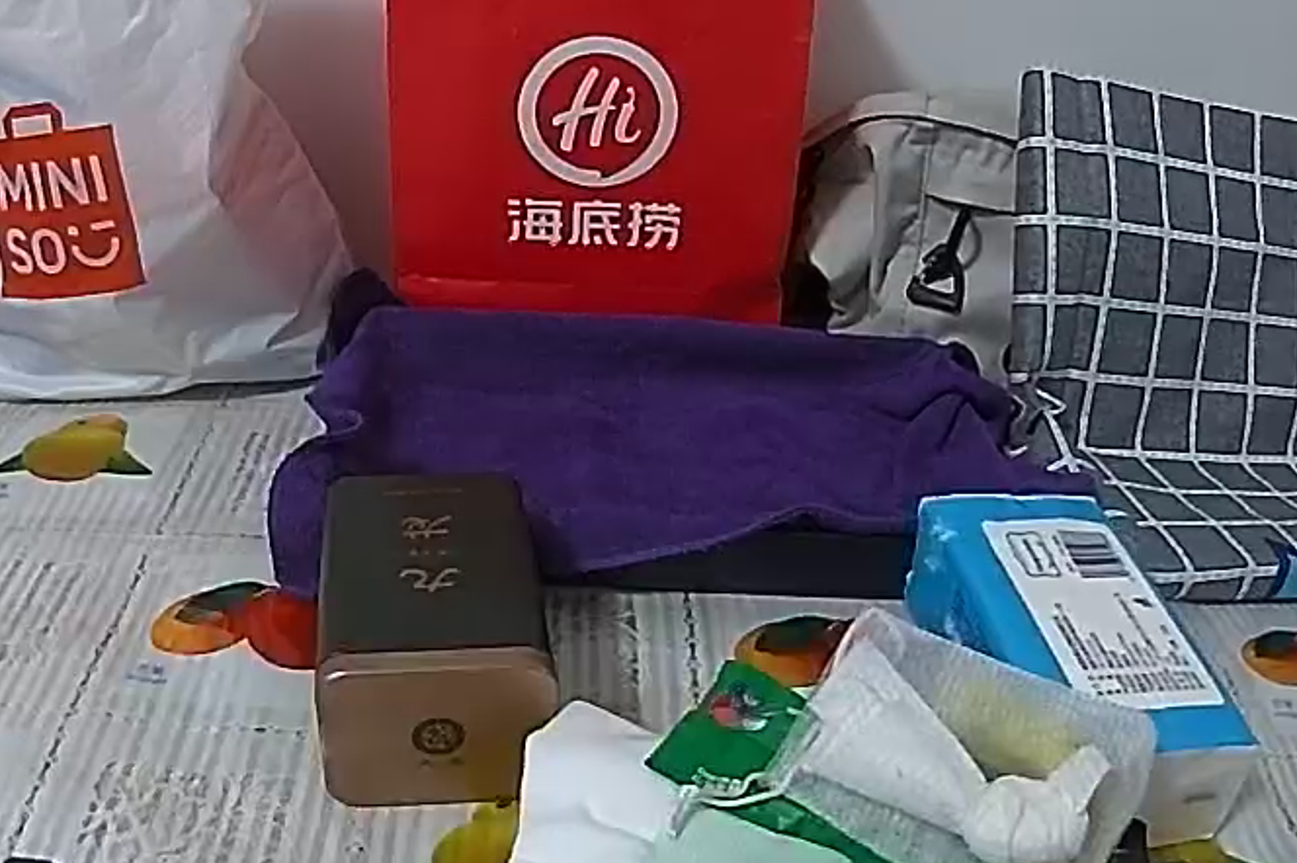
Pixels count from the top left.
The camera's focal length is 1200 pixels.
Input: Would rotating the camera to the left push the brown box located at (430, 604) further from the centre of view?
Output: no
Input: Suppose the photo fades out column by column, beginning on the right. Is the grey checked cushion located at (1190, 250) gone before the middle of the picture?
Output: yes
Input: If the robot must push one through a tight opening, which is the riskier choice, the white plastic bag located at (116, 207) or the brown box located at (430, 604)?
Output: the white plastic bag
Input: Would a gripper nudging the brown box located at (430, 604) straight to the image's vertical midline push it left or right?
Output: right
